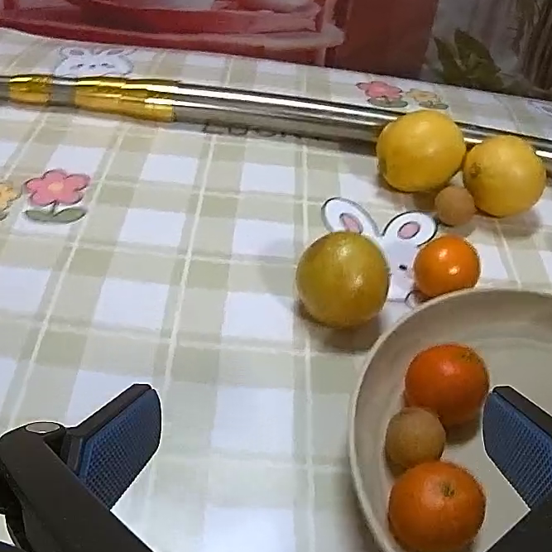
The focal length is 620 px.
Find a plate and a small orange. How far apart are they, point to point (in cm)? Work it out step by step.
Plate: pixel (526, 337), depth ≈ 32.0 cm
Small orange: pixel (448, 381), depth ≈ 25.9 cm
Offset in the image plane ≈ 5.7 cm
Depth offset = 32.0 − 25.9 = 6.1 cm
Straight-line distance = √(offset in the image plane² + depth offset²) = √(5.7² + 6.1²) = 8.3 cm
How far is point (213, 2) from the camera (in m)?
0.694
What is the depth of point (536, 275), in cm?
37.6
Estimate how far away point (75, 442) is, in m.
0.104
